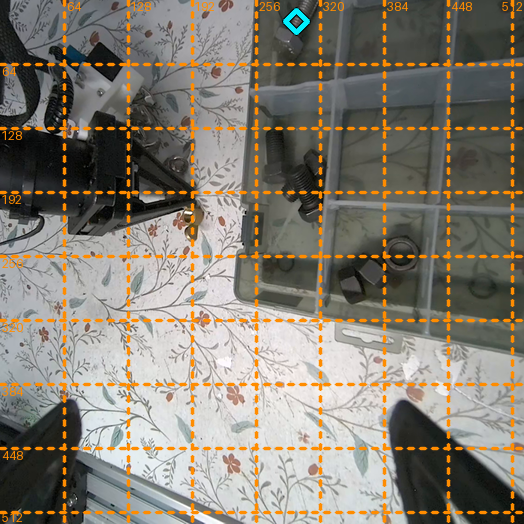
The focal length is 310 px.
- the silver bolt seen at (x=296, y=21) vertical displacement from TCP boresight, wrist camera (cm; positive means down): -12.1
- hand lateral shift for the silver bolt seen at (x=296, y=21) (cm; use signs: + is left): -5.2
